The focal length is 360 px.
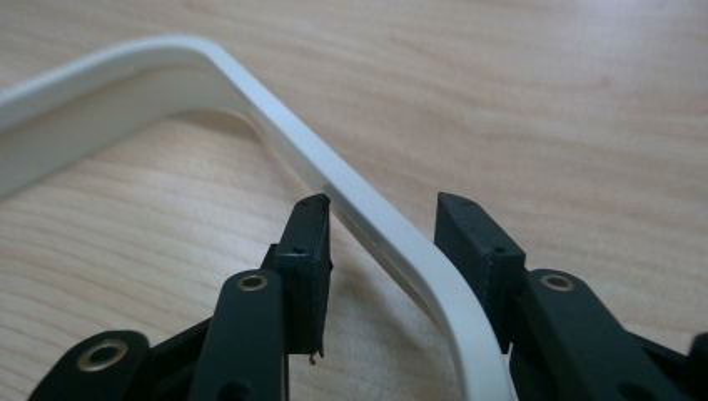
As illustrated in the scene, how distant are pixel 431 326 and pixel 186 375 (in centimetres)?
7.4

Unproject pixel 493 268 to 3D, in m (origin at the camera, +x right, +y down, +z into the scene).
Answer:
(0.028, 0.013, 0.071)

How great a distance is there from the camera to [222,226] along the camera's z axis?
13.2 cm

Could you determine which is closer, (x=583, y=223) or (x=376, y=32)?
(x=583, y=223)

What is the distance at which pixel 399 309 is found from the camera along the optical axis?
11.5 cm

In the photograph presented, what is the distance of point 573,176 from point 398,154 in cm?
6.6

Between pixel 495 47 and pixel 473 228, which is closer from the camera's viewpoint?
pixel 473 228

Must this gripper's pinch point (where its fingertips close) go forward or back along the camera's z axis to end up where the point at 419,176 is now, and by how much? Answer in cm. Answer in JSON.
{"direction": "forward", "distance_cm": 2.6}

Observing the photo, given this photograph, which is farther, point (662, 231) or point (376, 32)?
point (376, 32)

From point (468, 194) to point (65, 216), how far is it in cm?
15.2

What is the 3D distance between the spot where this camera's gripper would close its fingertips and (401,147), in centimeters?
4.3

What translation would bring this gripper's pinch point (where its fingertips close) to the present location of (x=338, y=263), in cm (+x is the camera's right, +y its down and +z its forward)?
(-1.4, 1.5, 1.1)

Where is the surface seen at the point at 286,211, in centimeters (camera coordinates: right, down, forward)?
(-2.4, 0.4, 13.4)

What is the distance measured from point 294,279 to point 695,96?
0.599 ft

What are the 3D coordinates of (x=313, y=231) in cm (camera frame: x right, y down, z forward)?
(-0.9, 0.7, 8.0)

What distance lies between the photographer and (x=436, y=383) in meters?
0.104

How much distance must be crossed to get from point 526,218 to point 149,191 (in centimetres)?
14.2

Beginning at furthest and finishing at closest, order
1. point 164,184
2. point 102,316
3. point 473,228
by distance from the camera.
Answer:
point 164,184, point 102,316, point 473,228

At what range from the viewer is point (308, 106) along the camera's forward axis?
15.7 centimetres

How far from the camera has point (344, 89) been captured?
0.161 m

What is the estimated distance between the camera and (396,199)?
0.134 metres

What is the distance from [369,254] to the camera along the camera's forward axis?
4.87 inches

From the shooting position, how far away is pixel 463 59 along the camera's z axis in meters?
0.167

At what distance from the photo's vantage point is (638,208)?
128mm

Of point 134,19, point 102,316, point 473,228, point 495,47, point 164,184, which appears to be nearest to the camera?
point 473,228

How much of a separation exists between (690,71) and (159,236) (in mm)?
229

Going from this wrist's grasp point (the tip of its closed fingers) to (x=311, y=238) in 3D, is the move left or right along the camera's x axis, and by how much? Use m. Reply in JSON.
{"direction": "left", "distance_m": 0.018}
